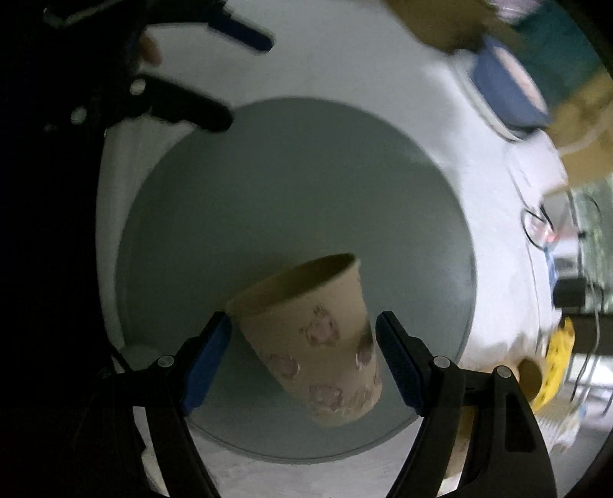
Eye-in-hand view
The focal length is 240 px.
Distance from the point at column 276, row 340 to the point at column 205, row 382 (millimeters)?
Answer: 35 millimeters
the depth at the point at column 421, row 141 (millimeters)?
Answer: 196 millimeters
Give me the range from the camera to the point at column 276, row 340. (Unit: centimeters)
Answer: 9.4 centimeters
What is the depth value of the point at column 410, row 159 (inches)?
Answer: 7.4 inches
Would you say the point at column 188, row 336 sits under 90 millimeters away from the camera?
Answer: no
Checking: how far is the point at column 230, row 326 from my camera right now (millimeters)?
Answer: 109 millimeters
